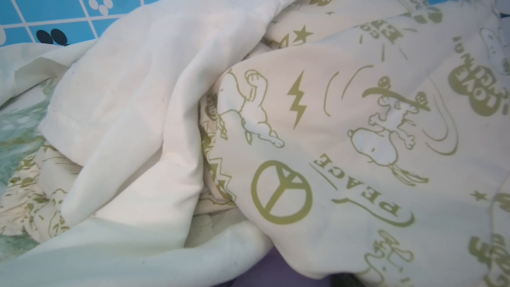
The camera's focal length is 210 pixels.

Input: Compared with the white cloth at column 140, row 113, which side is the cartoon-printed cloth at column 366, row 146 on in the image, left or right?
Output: right
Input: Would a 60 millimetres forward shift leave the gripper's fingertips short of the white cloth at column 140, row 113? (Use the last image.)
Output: Yes
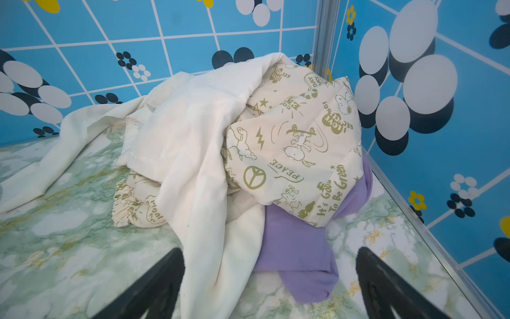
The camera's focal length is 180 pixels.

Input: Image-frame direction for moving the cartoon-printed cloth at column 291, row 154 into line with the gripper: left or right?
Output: left
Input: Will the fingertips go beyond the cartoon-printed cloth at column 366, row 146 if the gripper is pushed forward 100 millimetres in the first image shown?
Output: Yes
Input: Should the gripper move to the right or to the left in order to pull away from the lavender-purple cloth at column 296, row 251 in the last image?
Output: left
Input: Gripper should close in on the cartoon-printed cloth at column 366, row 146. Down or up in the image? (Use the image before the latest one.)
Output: up
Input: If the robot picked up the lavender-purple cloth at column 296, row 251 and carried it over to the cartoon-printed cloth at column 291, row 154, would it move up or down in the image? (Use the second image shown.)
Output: up
